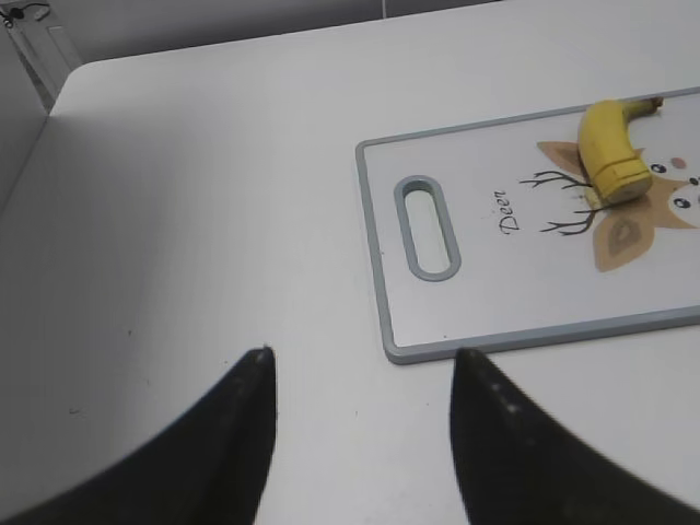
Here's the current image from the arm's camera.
Prompt: Would the banana survive a crop that discards everything to the right of the gripper?
[A] yes
[B] no
Response: [B] no

Prompt: In standard image coordinates, is the x value of the banana greater than half the image width?
[A] no
[B] yes
Response: [B] yes

Prompt: Within the frame, could more equal-width items be lined up side by side to the right of the cutting board at x=540, y=268 than to its left?
[A] yes
[B] no
Response: [B] no

Prompt: After mirroring the image top-to-bottom, is the cutting board at x=540, y=268 on the left or right side?
[A] right
[B] left
Response: [A] right

